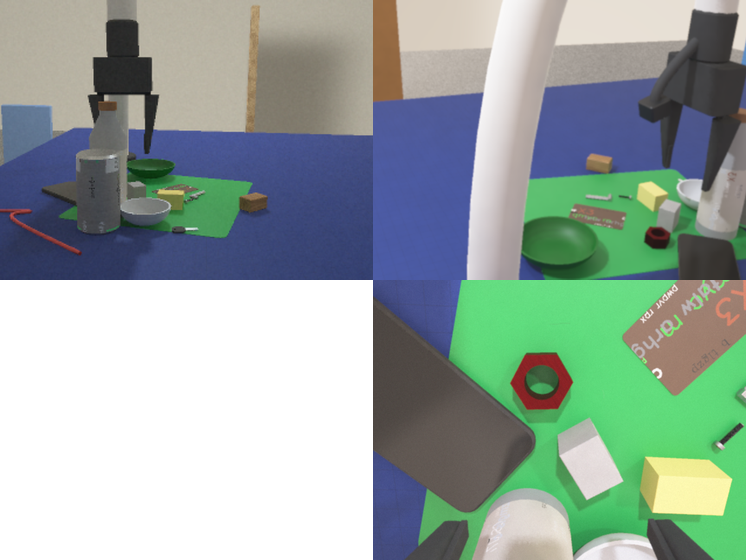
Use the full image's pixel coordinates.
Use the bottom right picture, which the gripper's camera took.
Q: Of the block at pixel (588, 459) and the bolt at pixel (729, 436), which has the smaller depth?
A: the block
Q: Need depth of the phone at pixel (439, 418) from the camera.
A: around 7.6in
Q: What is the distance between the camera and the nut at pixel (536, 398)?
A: around 7.3in
